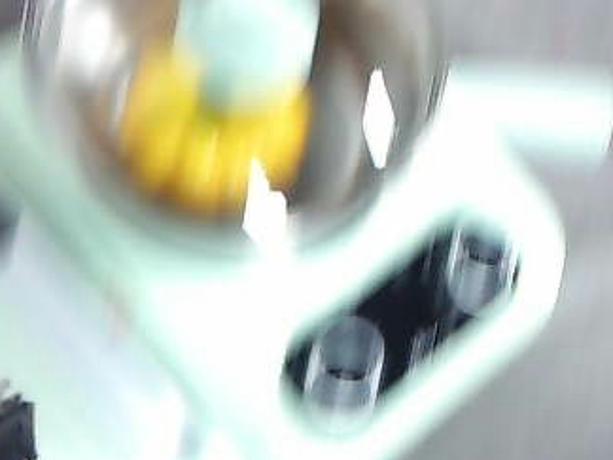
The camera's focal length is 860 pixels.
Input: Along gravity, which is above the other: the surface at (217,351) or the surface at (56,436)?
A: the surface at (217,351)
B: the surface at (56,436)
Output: B: the surface at (56,436)
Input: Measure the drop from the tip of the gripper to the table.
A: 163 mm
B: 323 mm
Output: B: 323 mm
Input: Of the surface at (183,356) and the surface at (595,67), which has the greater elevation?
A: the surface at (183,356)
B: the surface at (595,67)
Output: A: the surface at (183,356)
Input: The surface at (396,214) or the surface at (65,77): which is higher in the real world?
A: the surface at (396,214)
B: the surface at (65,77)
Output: B: the surface at (65,77)
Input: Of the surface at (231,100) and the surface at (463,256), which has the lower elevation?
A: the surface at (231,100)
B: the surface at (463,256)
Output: B: the surface at (463,256)
